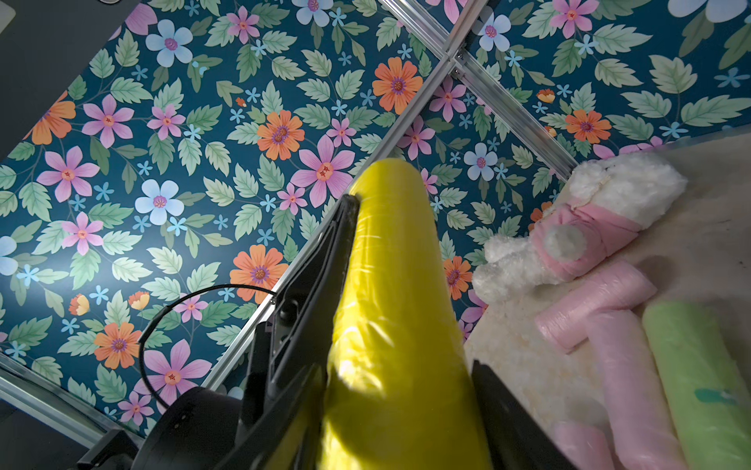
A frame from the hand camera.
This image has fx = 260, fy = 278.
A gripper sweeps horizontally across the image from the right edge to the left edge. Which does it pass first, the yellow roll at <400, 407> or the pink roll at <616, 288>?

the pink roll

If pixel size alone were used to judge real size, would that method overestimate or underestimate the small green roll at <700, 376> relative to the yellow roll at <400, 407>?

underestimate

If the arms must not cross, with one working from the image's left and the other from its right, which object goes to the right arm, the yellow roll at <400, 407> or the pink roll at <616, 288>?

the pink roll

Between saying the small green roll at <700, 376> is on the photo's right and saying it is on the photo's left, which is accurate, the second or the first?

the first

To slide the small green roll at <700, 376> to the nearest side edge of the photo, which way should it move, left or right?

right

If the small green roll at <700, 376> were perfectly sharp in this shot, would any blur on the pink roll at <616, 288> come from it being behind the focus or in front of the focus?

behind the focus

